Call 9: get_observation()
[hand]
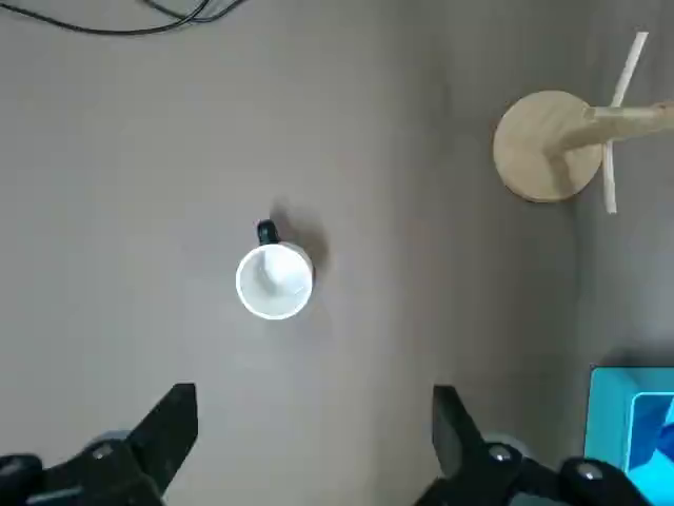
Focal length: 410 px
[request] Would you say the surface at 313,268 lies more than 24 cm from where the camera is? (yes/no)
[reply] Yes.
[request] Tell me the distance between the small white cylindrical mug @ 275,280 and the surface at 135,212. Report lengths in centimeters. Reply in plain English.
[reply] About 22.6 cm, straight-line.
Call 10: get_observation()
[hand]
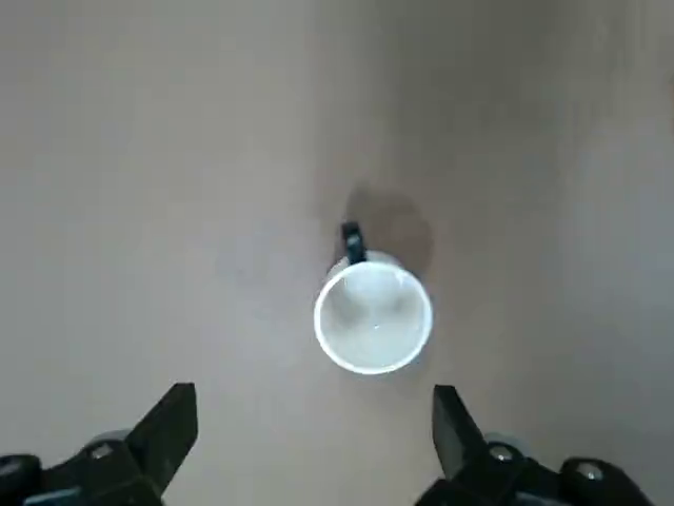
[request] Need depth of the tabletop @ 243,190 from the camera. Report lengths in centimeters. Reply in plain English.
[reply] Its depth is about 39.6 cm.
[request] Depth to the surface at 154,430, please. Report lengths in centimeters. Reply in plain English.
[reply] About 11.0 cm.
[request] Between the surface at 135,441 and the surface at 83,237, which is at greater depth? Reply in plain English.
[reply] The surface at 83,237, by depth.
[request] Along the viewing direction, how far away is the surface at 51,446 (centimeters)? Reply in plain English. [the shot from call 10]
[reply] That's 44.8 cm.
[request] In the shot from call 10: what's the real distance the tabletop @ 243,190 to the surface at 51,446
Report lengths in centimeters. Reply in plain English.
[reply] They're about 35.9 cm apart.
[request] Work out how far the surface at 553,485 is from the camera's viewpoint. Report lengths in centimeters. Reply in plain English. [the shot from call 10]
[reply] 9.3 cm from the camera.
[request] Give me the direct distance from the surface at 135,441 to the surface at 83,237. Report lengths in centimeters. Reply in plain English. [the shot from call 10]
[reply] Roughly 36.7 cm in a straight line.
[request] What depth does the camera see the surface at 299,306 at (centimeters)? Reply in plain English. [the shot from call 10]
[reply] It's roughly 41.8 cm from the lens.
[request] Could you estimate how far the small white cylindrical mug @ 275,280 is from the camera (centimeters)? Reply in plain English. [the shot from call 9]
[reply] About 60.3 cm from the camera.
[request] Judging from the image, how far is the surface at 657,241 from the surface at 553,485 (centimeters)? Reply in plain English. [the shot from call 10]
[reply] About 41.6 cm, straight-line.
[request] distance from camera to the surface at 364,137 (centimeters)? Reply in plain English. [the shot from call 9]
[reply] Close to 57.5 cm.
